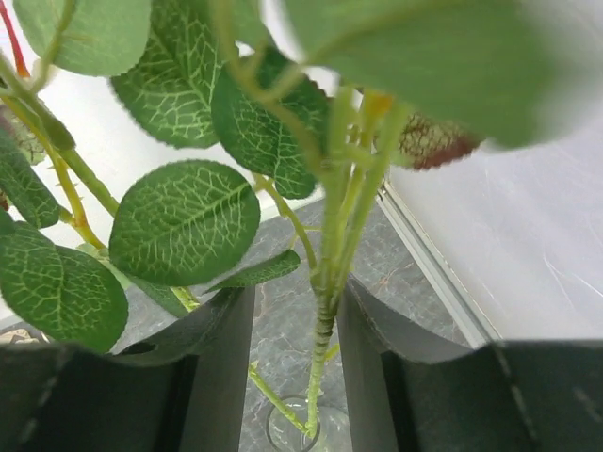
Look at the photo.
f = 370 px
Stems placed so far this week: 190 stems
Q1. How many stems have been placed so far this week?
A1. 190 stems have been placed so far this week.

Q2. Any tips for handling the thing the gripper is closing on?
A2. Grip the stem gently, avoid crushing it.

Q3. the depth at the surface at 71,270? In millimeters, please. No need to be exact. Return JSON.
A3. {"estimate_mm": 99}

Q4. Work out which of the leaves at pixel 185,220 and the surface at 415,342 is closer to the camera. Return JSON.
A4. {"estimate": "surface at 415,342"}

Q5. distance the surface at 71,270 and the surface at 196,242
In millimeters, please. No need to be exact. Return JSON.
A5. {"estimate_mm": 34}

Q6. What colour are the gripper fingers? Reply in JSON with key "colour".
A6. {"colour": "black"}

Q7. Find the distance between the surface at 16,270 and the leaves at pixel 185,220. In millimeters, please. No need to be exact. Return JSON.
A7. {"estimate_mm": 43}

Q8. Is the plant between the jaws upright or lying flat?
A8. The plant is upright between the jaws.

